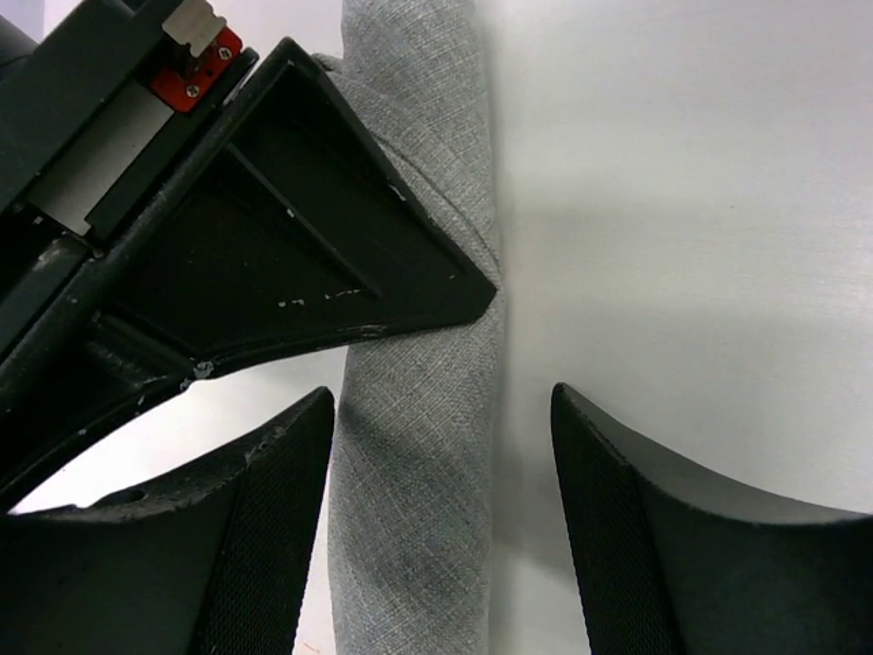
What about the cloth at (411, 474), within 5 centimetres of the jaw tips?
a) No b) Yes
b) Yes
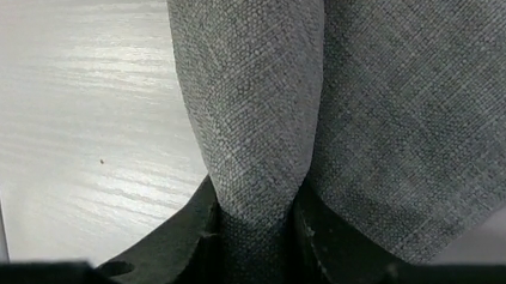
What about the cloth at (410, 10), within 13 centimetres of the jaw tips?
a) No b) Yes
b) Yes
